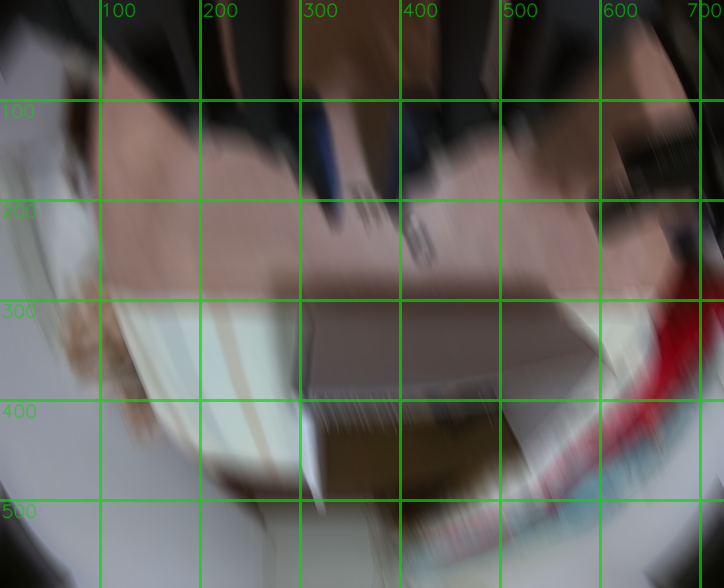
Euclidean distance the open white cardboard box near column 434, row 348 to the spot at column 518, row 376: 1.7 in
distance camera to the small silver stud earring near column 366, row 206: 5.1 in
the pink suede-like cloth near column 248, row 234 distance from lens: 5.1 in
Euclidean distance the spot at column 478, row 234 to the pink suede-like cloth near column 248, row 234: 4.8 in
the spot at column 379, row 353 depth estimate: 4.7 in
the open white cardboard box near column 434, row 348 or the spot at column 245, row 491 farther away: the spot at column 245, row 491
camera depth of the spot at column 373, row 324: 5.5 in
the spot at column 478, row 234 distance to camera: 5.6 in
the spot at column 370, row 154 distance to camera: 4.7 in
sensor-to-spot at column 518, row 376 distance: 4.2 in
